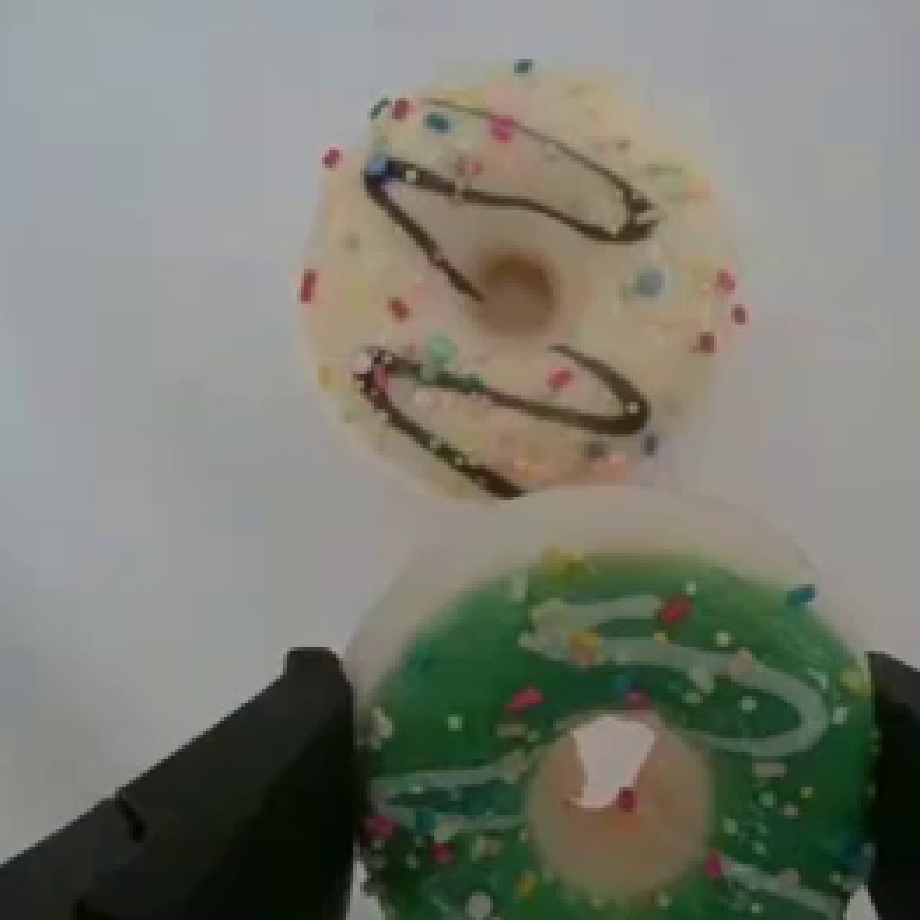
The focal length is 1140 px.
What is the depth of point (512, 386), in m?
0.118
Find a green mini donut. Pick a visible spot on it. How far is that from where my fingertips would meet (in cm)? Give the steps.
Where the fingertips would meet: pixel (607, 696), depth ≈ 10.9 cm
Green mini donut: pixel (620, 914), depth ≈ 9.3 cm
Ahead = object depth - fingertip depth = 9.3 - 10.9 = -1.6 cm
Right of the fingertips ≈ 0.0 cm
Down from the fingertips ≈ 1.5 cm
Distance = √(ahead² + right² + down²) = √((-1.6)² + 0.0² + 1.5²) = 2.2 cm
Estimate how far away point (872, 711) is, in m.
0.094
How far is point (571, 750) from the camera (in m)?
0.091
